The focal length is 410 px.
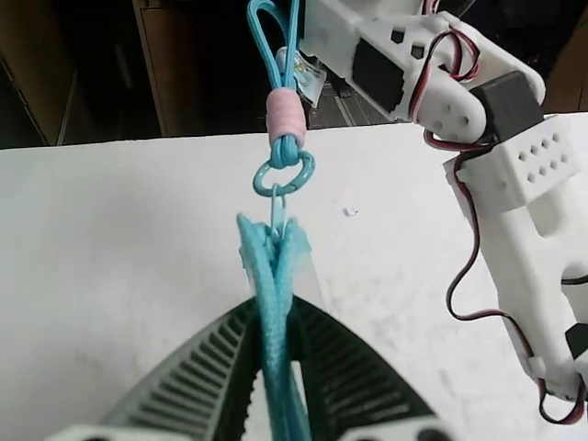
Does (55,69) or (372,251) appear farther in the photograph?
(55,69)

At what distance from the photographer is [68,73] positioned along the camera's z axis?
151.7 cm

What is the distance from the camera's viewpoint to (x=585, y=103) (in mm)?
1783

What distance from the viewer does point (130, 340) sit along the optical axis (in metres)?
0.37

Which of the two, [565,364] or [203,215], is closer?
[565,364]

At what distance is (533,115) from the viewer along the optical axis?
0.712ft

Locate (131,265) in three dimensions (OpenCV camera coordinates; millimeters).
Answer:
(-168, 46, 431)

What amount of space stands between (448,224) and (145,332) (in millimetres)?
355

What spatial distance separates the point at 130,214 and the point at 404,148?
1.240ft

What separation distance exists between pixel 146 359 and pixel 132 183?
23.8 centimetres

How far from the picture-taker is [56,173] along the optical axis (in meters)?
0.52

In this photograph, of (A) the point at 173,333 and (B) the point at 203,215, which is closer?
(A) the point at 173,333

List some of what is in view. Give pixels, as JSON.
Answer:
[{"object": "small ring", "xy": [283, 175]}]

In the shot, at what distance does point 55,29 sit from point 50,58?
0.481 ft

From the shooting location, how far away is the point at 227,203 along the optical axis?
0.50m

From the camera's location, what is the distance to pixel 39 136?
4.072 ft

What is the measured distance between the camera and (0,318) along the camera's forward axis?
0.38m

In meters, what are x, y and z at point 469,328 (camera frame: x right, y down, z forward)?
(0.172, 0.105, 0.406)
